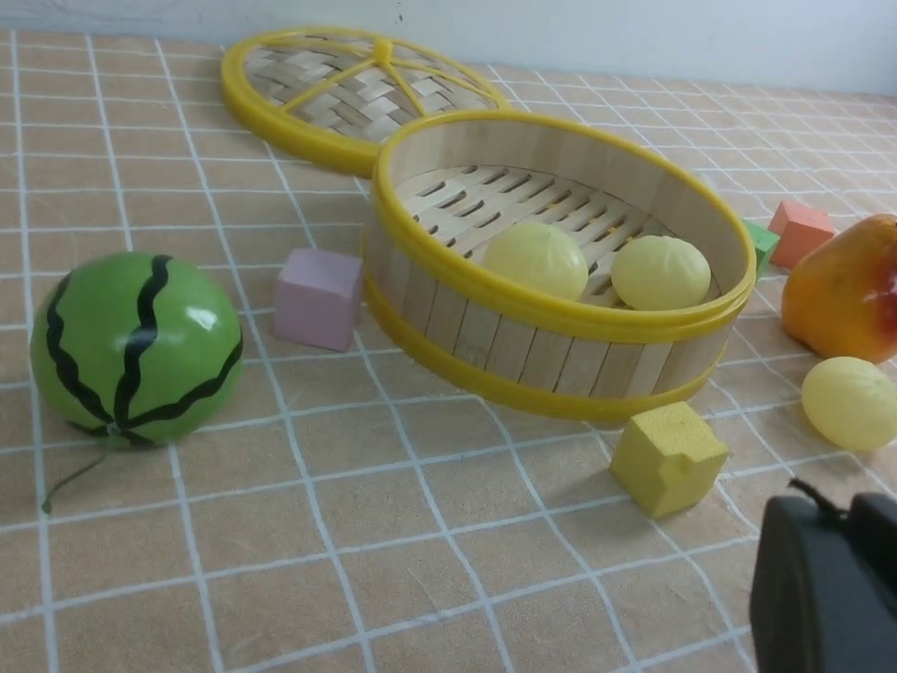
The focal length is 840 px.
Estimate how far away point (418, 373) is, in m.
0.429
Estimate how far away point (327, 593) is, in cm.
31.7
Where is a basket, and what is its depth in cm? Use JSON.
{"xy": [588, 361], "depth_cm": 40.8}
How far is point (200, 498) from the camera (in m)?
0.337
